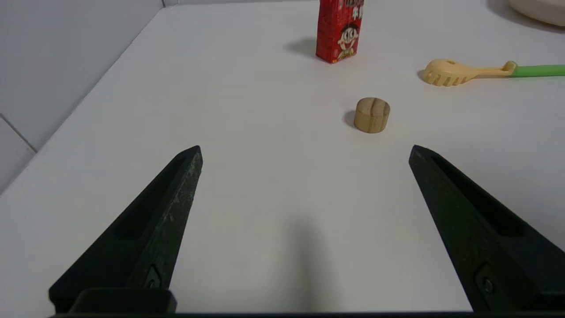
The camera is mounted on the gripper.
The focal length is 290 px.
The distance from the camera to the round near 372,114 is 263 mm.
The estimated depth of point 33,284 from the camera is 190 mm.
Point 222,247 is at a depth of 202 mm.
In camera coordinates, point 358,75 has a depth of 344 mm.
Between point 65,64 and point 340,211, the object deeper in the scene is point 65,64.
